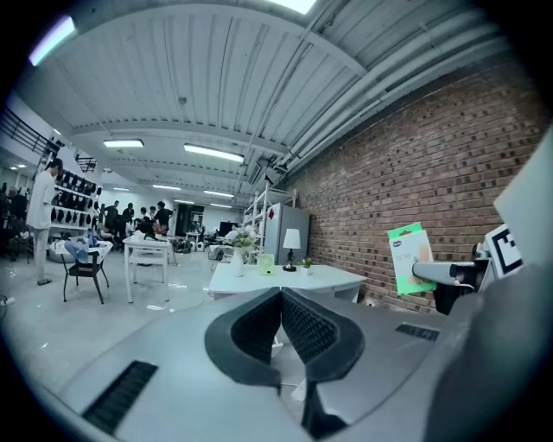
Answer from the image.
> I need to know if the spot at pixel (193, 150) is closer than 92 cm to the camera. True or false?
false
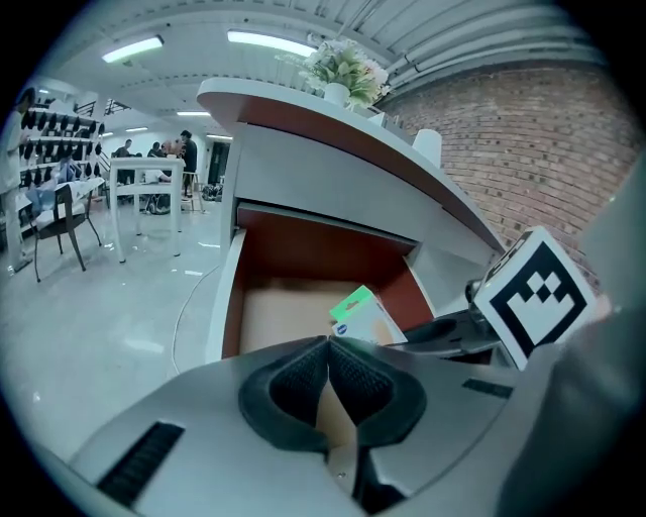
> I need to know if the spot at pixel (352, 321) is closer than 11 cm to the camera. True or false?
false
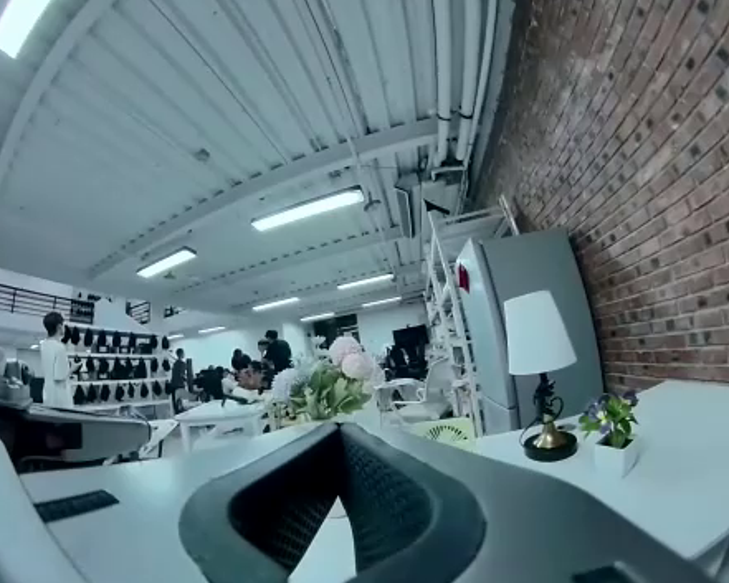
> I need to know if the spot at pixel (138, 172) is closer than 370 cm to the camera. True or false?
true
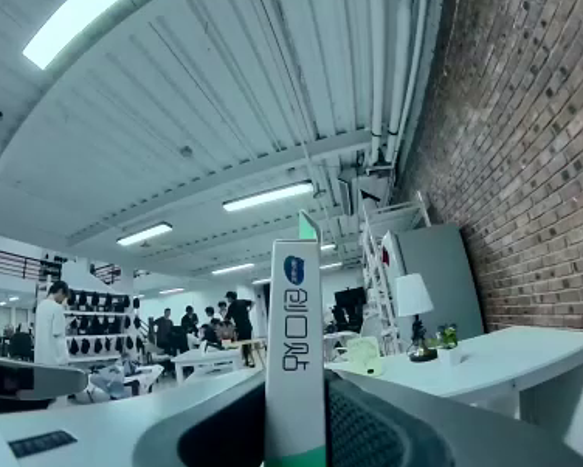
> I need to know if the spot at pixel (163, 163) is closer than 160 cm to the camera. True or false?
false
